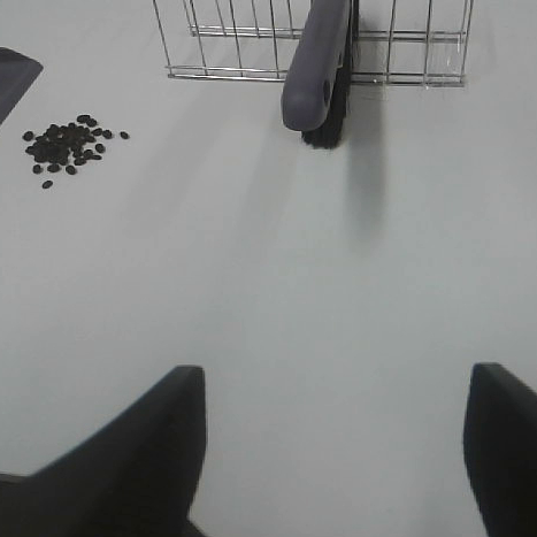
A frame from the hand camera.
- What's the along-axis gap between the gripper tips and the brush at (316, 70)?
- approximately 27.4 centimeters
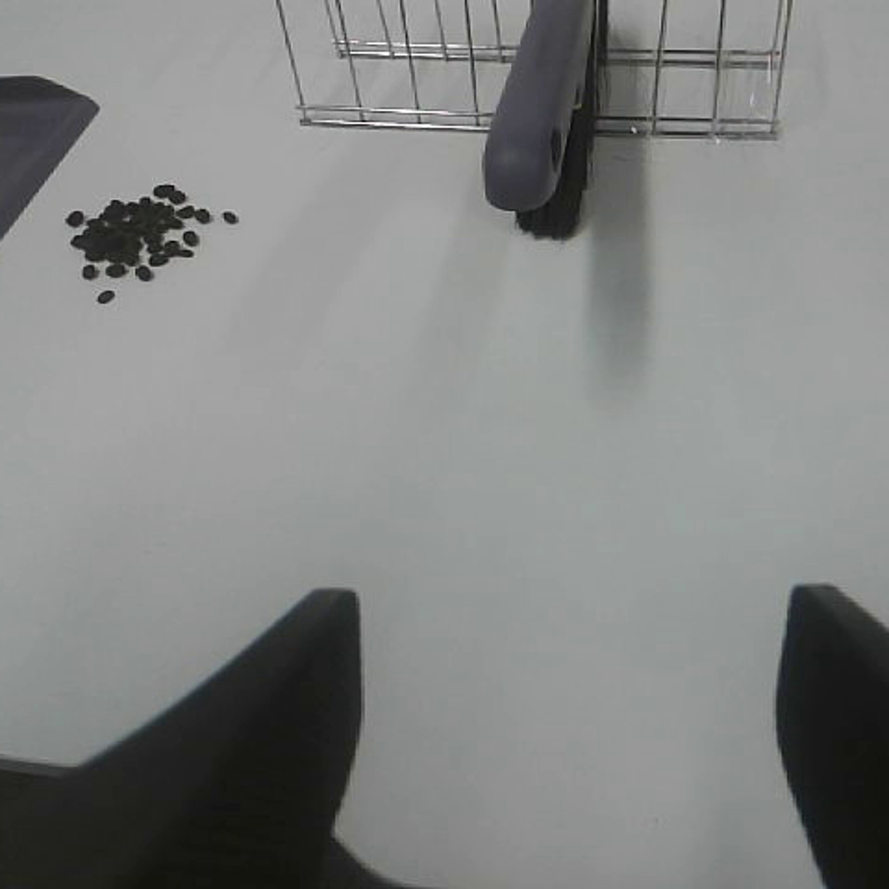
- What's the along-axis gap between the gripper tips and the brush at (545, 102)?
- approximately 28.1 centimeters
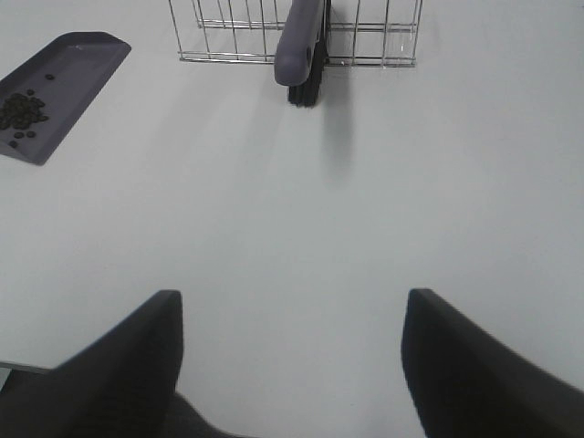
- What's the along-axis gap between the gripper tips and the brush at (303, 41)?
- approximately 29.4 centimeters
